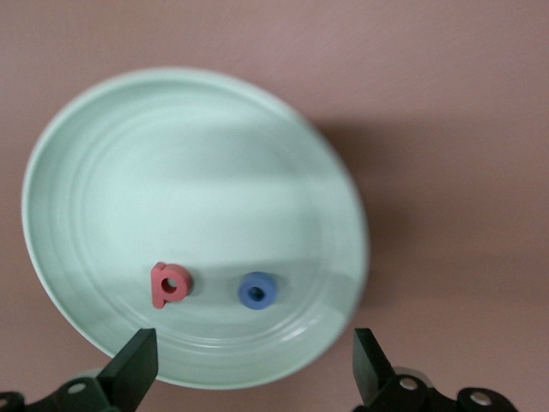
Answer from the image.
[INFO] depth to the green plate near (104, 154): 19.1 cm
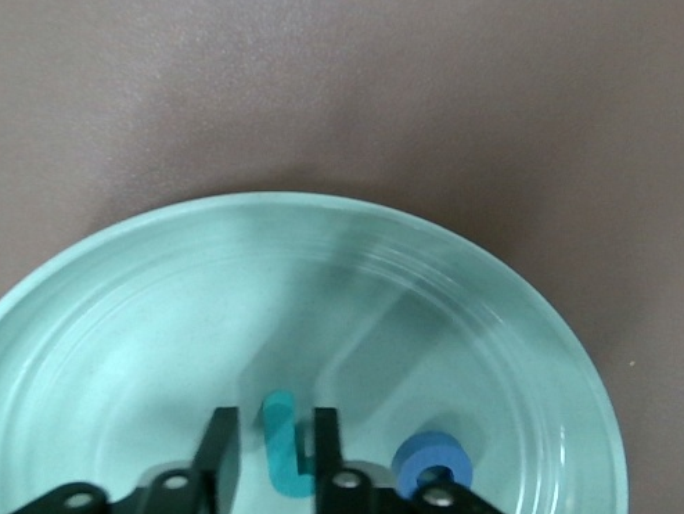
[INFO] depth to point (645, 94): 15.9 cm
